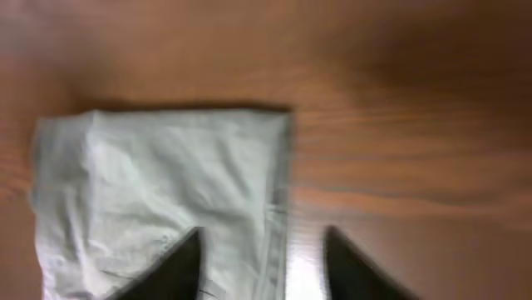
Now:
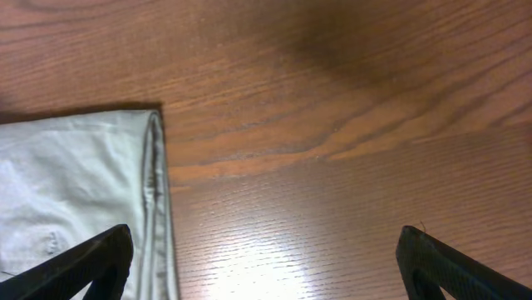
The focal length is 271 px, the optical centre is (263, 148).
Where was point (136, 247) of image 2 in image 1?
[254, 270]
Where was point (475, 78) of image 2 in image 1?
out of view
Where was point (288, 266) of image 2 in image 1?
out of view
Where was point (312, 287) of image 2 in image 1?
out of view
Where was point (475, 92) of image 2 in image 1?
out of view
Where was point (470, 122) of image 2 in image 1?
out of view
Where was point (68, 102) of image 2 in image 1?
[192, 99]
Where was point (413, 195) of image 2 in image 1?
out of view
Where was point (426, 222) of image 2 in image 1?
out of view
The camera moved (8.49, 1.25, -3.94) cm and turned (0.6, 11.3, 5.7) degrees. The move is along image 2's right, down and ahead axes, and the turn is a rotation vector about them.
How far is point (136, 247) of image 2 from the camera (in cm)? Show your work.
Same point in image 1: (254, 270)
Lens distortion: small
Corrected for the turn = (254, 270) rotated by (-0.6, -11.3, -5.7) degrees = (212, 279)
Disparity in x = 212 - 136 = 76 px
Pixels from centre = 212 - 263 = -51 px
Depth = (focal length · move right - pixels from centre · move ahead) / disparity = (271 · 8.49 - (-51) · (-3.94)) / 76 = (2300.79 - 200.94) / 76 = 2099.85 / 76 = 27.6 cm
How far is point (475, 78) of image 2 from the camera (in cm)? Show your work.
Same point in image 1: out of view, so can't triangulate
Depth ≈ 23.8 cm
